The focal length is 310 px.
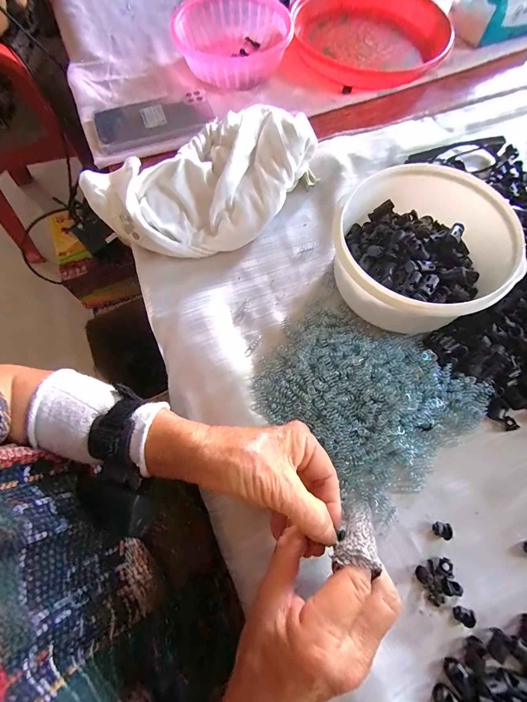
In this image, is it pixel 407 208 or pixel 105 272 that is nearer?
pixel 407 208

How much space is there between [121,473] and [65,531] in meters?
0.05

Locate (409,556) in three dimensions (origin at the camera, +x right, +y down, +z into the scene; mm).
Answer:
(125, 175, 263)

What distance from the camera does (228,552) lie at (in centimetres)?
26.9

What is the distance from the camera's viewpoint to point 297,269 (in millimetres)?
360

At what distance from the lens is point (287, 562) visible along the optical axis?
209 millimetres

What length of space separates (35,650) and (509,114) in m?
0.76

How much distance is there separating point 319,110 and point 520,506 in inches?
21.64

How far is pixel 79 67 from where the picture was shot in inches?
20.46

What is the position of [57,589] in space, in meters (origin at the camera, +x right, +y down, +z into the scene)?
(-0.140, 0.162, 0.211)

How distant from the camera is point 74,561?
0.740 ft

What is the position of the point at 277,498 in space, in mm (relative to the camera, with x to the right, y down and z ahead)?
(9, 96, 201)

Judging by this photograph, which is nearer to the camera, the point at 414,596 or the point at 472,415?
the point at 414,596

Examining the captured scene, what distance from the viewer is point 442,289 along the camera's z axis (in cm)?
26.9

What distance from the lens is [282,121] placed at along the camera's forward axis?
34.9 centimetres

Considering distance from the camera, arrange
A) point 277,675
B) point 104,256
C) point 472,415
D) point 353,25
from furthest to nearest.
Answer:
point 104,256, point 353,25, point 472,415, point 277,675

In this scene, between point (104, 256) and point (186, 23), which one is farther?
point (104, 256)

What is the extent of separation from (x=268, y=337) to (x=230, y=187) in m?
0.17

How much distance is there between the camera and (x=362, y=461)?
0.914ft

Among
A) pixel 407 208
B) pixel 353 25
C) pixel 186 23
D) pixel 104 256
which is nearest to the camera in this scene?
pixel 407 208

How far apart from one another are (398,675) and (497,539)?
0.13 meters

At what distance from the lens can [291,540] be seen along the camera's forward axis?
0.708 feet

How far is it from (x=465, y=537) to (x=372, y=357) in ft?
0.57
